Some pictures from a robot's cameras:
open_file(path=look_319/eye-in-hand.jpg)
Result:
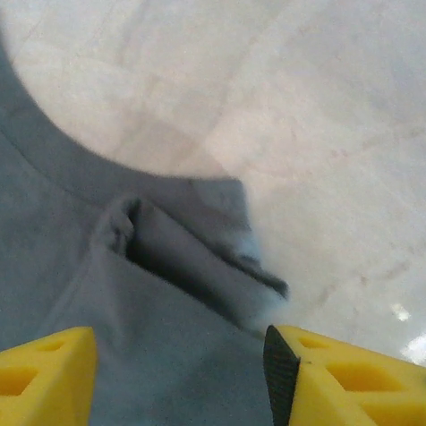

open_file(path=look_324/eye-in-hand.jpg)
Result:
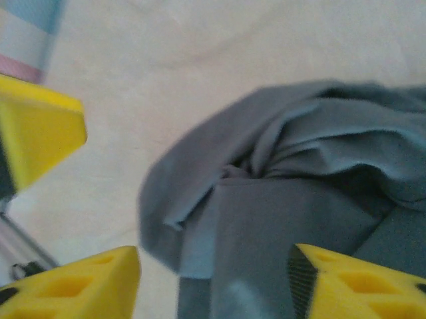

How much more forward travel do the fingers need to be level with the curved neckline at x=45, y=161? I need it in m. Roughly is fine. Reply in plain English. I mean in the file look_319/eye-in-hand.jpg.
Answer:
Looks like 0.12 m.
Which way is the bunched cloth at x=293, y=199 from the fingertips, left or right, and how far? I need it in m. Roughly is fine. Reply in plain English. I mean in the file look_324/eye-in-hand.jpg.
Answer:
Maybe 0.05 m to the right.
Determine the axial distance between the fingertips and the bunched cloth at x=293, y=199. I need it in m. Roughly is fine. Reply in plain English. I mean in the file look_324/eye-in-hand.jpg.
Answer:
0.07 m in the pointing direction.
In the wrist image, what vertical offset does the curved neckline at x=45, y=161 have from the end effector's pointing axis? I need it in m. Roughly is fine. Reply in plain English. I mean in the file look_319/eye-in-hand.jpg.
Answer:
You need 0.01 m up.
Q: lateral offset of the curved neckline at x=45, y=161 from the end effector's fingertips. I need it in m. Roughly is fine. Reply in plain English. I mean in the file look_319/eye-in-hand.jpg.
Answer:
Close to 0.07 m to the left.
